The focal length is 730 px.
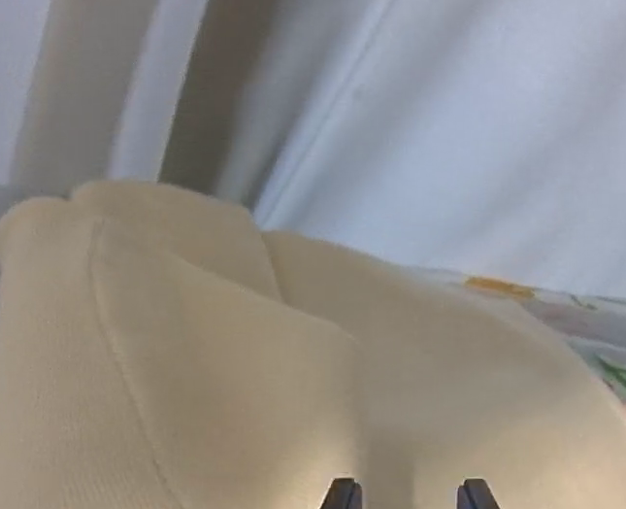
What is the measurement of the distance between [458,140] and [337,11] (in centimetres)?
11.2

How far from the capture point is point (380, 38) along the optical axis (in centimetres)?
37.4

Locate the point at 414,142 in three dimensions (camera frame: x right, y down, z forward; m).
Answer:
(0.059, -0.066, 0.420)

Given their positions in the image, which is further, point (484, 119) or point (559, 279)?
point (559, 279)

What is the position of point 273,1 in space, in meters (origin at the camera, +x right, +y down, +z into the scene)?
(-0.022, -0.129, 0.357)

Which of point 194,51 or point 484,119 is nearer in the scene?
point 194,51

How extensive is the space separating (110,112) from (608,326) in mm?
355

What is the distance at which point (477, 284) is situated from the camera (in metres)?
0.48

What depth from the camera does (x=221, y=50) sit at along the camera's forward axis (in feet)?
1.21

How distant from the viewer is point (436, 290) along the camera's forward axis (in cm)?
38.1

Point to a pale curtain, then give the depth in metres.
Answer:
(596,1), 0.373 metres

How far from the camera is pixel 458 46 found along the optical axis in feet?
1.26

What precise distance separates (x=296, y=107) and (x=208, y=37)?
65 millimetres

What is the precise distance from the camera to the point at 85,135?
372 mm

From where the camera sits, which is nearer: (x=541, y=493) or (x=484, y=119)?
(x=541, y=493)

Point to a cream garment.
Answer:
(169, 380)

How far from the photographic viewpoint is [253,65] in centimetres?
37.7

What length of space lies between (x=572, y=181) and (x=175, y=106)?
25.8 cm

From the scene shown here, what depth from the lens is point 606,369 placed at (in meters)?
0.40
